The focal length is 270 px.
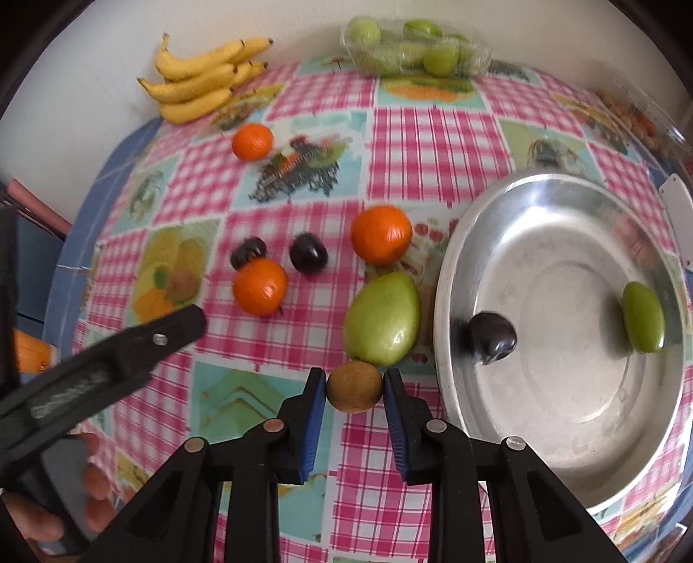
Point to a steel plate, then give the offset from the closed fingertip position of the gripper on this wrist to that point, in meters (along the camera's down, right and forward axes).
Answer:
[563,416], offset (0.035, 0.136, -0.009)

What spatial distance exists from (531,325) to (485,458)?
111 mm

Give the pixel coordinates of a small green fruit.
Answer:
(643, 317)

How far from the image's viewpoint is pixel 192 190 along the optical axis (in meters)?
0.232

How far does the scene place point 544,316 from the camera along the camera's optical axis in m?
0.141

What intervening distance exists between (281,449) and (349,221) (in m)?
0.153

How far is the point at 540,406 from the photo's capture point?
0.126 m

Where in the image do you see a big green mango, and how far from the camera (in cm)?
(383, 318), 12.8 cm

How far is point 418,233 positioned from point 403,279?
0.052 metres

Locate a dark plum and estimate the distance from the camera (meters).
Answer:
(493, 339), 0.123 meters

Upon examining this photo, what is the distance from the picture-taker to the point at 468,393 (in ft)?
0.413

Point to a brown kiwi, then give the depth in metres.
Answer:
(354,386), 0.113 metres

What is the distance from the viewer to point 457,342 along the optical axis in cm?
12.6

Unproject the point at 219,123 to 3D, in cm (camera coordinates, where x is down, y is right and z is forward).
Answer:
(-24.6, -17.8, 26.5)

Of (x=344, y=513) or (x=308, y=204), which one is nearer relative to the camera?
(x=344, y=513)

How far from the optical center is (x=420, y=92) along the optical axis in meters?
0.212

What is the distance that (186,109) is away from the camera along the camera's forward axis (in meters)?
0.271

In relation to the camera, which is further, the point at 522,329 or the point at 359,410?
the point at 522,329

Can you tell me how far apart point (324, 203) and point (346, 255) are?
0.049 m

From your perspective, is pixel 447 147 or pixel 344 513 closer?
pixel 344 513

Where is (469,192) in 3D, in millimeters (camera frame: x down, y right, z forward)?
(-84, 88, 172)

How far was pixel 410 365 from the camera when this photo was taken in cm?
15.0
